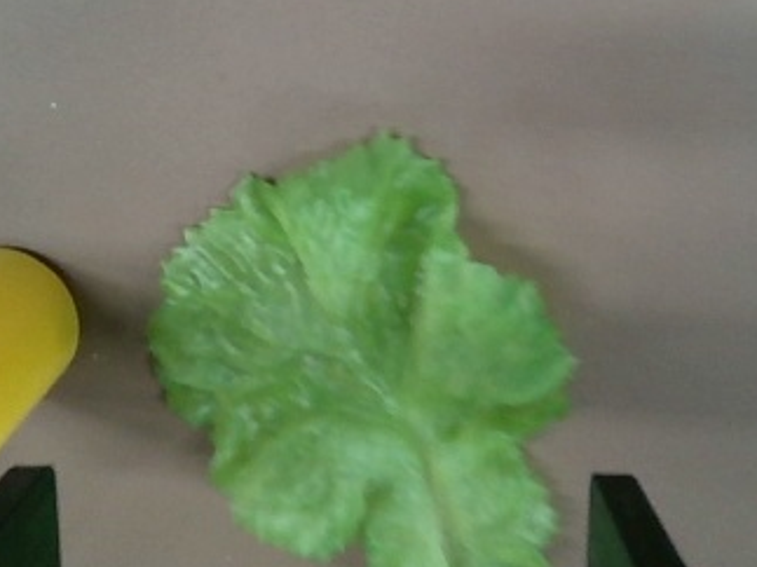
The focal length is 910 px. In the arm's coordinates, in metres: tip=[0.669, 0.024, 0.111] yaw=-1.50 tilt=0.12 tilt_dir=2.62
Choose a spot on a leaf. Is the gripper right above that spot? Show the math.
Leaf: at (366, 371)
Going straight down, the gripper lands at: (373, 295)
Gap right in the image ≈ -0.003 m
Gap up in the image ≈ -0.024 m
Image right, in the arm's axes = (cos(yaw), sin(yaw)) = (cos(-1.50), sin(-1.50)) = (0.071, -0.997)
Image up, in the arm's axes = (-sin(yaw), cos(yaw)) = (0.997, 0.071)
Move = gap right * image right + gap up * image up = -0.003 * (0.071, -0.997) + (-0.024) * (0.997, 0.071) = (-0.024, 0.001) m
New position = tip + move = (0.669, 0.024) + (-0.024, 0.001) = (0.645, 0.025) m
Distance to move = sqrt((-0.024)^2 + 0.001^2) = 0.024 m
Lined up (within 0.02 m)? 0.024 >= 0.02, so no
